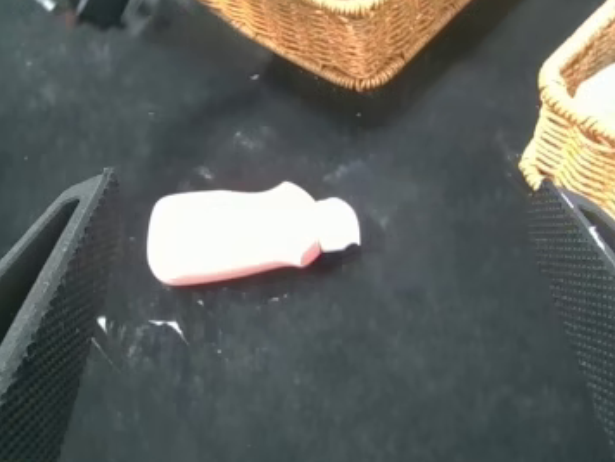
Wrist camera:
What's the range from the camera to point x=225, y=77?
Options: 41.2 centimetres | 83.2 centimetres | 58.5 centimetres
41.2 centimetres
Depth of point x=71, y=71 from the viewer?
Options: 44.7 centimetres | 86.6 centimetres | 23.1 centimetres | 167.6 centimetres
44.7 centimetres
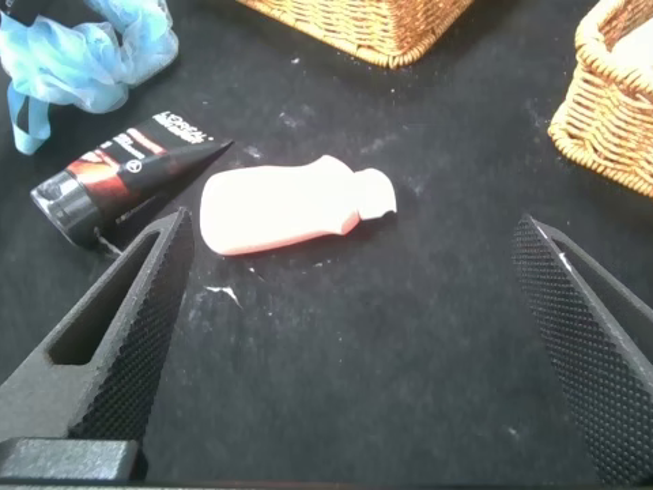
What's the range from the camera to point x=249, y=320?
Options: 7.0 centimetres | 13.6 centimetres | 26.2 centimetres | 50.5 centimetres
26.2 centimetres
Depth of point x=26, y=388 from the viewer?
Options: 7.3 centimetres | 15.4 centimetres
7.3 centimetres
